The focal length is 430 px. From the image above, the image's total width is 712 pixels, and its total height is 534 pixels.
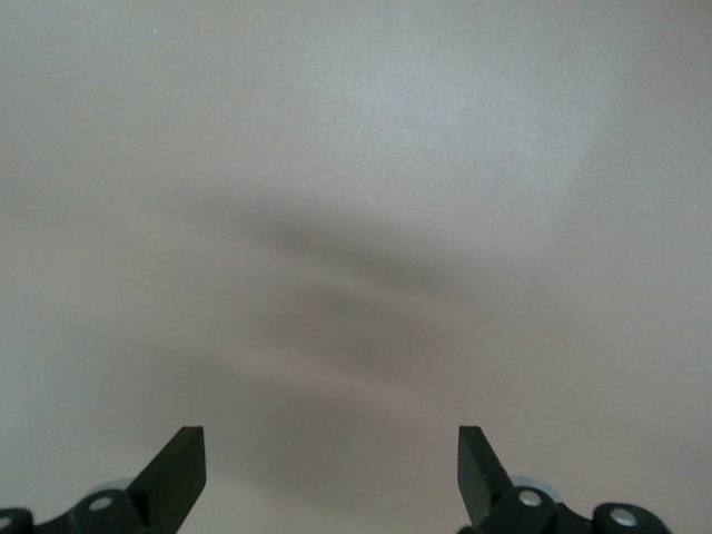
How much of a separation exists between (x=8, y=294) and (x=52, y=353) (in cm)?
7.3

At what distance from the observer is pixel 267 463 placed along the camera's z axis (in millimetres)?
455

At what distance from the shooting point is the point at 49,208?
41.0 centimetres

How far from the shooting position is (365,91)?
0.37 metres

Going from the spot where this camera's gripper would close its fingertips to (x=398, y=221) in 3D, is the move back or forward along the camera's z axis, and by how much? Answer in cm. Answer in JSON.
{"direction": "forward", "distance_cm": 22.6}

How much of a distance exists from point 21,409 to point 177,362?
0.19m

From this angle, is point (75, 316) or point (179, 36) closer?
point (179, 36)

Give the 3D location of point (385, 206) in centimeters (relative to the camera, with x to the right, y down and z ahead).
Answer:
(2.3, -5.9, 38.8)

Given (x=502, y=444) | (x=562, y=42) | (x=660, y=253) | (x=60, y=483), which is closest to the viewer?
(x=562, y=42)

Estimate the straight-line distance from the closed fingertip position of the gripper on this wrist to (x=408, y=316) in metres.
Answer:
0.25

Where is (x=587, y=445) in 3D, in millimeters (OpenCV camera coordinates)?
(227, 173, 425)

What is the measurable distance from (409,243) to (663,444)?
32.0 centimetres

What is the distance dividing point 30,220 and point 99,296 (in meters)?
0.10

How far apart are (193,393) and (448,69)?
0.39 meters

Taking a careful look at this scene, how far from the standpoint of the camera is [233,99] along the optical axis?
37.6 cm

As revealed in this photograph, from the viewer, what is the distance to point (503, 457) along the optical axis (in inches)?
17.09

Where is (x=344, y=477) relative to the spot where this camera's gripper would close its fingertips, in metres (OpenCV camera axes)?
(-0.006, 0.155, 0.289)

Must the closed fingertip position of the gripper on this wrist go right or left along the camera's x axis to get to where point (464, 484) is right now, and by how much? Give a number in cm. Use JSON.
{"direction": "right", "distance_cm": 4.5}

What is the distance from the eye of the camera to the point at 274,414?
0.44m

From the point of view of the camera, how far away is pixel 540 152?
0.37m

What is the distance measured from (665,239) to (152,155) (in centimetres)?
46.6

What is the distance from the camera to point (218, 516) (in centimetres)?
47.5

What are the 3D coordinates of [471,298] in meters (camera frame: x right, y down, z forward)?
(0.104, 0.025, 0.401)

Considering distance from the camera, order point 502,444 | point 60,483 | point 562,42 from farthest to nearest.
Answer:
point 60,483
point 502,444
point 562,42

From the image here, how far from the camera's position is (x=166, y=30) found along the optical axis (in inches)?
14.45

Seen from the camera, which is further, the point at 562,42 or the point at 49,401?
the point at 49,401

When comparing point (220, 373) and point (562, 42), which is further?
point (220, 373)
